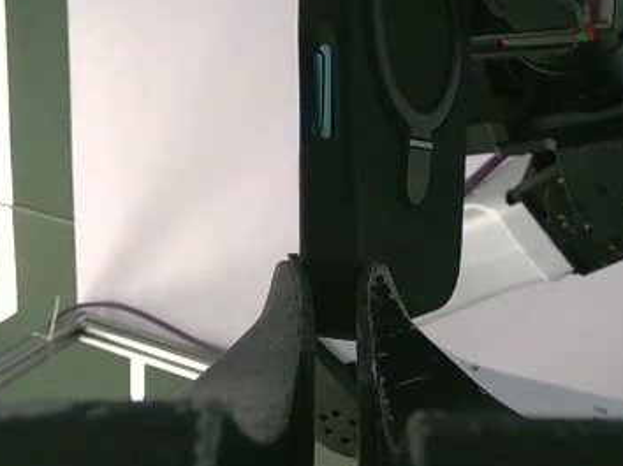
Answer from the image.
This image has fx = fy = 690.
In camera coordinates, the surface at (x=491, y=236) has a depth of 356 mm.
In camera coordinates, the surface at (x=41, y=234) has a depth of 1485 mm.
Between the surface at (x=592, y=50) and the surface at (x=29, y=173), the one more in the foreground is the surface at (x=592, y=50).
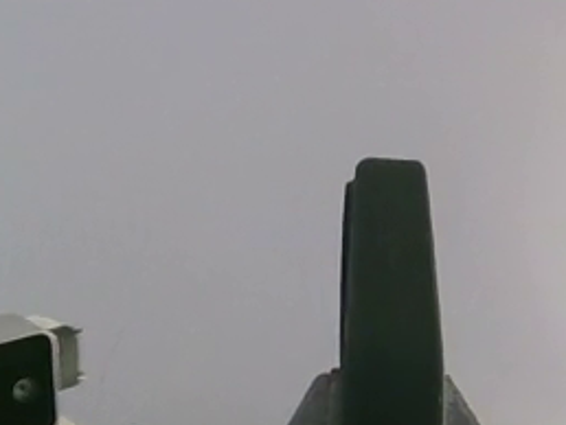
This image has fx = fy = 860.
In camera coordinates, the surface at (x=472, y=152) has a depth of 877 mm.
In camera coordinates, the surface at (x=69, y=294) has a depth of 803 mm.
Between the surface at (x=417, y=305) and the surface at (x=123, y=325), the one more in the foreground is the surface at (x=417, y=305).
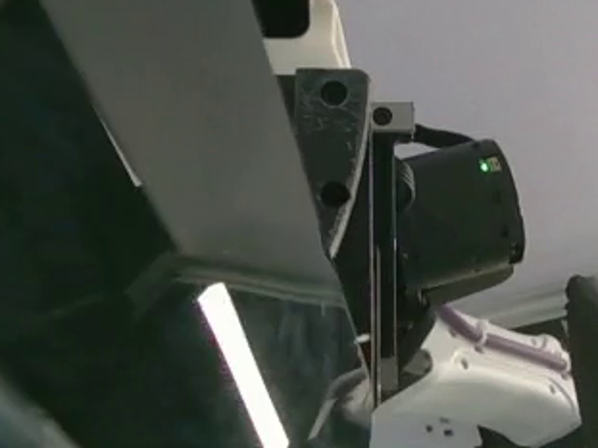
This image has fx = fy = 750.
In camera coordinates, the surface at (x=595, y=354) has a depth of 112 mm.
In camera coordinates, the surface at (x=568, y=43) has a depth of 698 mm.
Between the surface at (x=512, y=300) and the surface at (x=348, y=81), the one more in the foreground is the surface at (x=348, y=81).
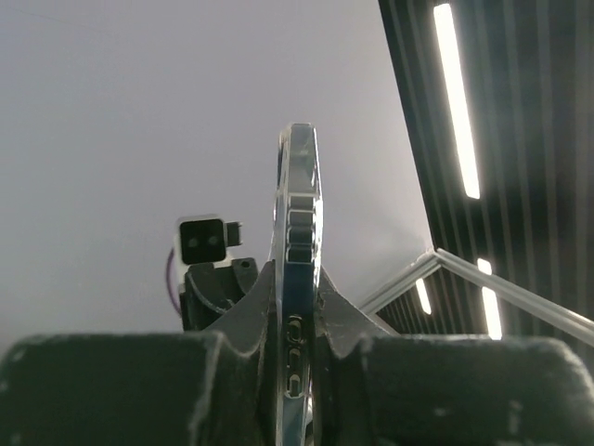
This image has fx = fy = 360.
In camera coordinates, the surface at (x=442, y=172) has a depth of 2631 mm.
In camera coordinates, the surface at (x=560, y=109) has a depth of 1663 mm.
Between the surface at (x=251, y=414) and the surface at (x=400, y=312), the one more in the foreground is the surface at (x=251, y=414).
